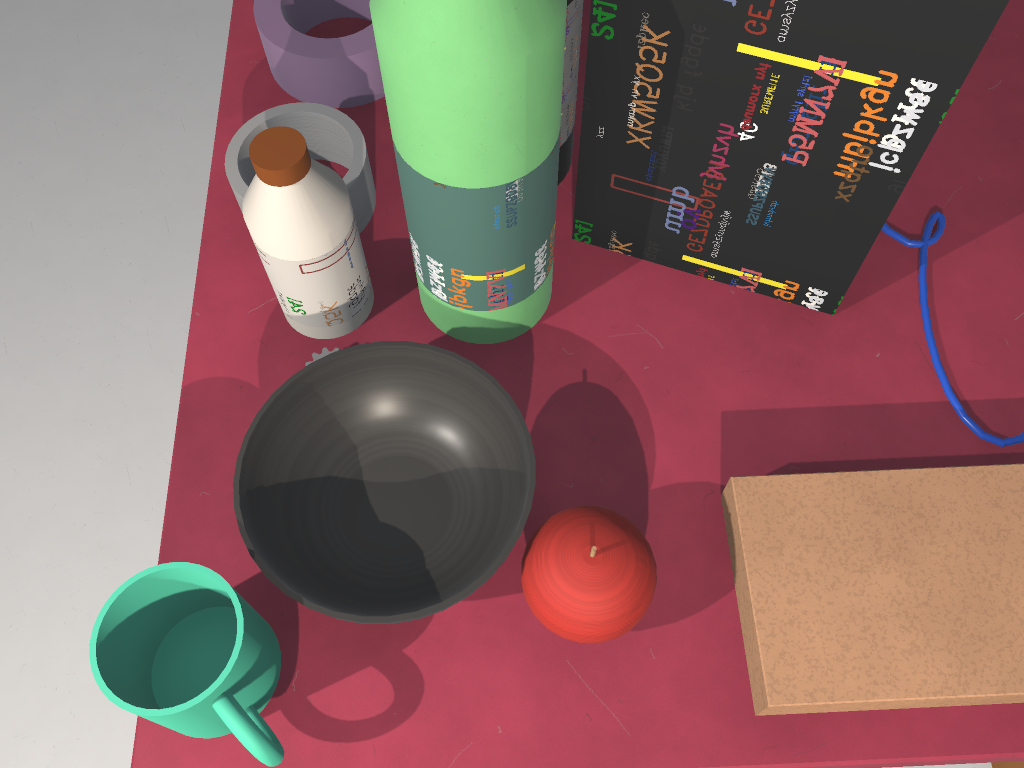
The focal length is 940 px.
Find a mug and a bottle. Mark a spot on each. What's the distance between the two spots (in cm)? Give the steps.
Mug: pixel (185, 652), depth ~ 51.4 cm
Bottle: pixel (306, 236), depth ~ 51.7 cm
Offset in the image plane ~ 23.6 cm
Depth offset = 51.7 - 51.4 = 0.3 cm
Distance = sqrt(offset in the image plane**2 + depth offset**2) = sqrt(23.6**2 + 0.3**2) = 23.6 cm
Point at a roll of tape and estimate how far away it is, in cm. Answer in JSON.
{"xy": [320, 60], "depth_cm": 66.0}
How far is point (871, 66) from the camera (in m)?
0.443
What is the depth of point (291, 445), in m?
0.545
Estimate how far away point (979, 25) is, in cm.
40.6
